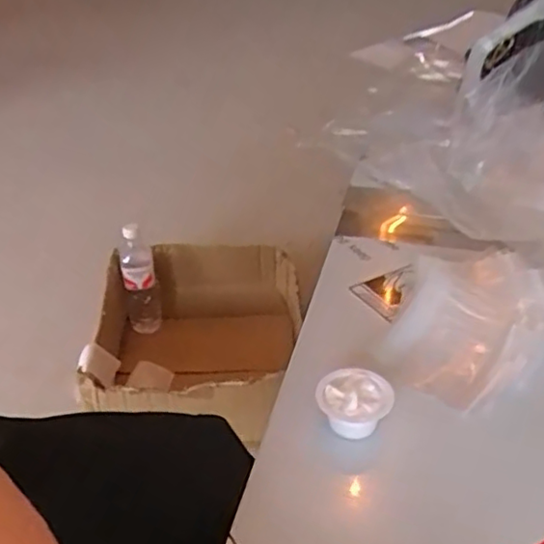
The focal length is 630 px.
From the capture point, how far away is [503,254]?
0.591m

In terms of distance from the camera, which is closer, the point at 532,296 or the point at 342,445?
the point at 342,445

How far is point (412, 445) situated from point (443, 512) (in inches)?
2.16

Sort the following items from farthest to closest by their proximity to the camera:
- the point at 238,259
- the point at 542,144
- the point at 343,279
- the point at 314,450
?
1. the point at 238,259
2. the point at 542,144
3. the point at 343,279
4. the point at 314,450

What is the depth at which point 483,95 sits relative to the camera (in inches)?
28.58

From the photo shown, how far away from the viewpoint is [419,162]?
803 mm

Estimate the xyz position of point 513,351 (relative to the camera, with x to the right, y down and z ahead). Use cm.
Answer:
(19.4, 6.5, 51.1)

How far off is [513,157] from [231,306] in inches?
26.88

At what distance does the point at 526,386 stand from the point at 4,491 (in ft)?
1.265

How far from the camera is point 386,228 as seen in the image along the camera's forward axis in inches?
27.84

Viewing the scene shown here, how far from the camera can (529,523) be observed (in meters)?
0.391

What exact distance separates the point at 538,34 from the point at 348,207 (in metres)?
0.275

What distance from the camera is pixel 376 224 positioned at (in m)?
0.714

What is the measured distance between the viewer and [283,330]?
1280 millimetres

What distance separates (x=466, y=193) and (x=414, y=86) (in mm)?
447

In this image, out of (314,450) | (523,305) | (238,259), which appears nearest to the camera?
(314,450)

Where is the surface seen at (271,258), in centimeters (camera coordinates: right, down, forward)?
(-0.1, -2.3, 122.2)

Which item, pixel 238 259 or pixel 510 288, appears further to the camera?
pixel 238 259

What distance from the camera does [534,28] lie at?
0.737 m

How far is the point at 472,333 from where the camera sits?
0.523 m

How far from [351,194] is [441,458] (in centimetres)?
41.3

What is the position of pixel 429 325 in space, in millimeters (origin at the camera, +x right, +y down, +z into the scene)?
(133, 46, 536)

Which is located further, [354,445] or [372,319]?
[372,319]
